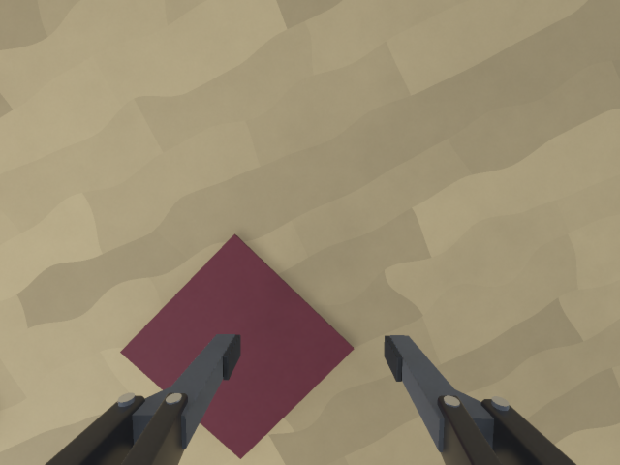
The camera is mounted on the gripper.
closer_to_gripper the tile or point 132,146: tile
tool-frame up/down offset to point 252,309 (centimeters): up: 1.0
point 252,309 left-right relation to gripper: left
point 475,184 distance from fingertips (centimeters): 12.9
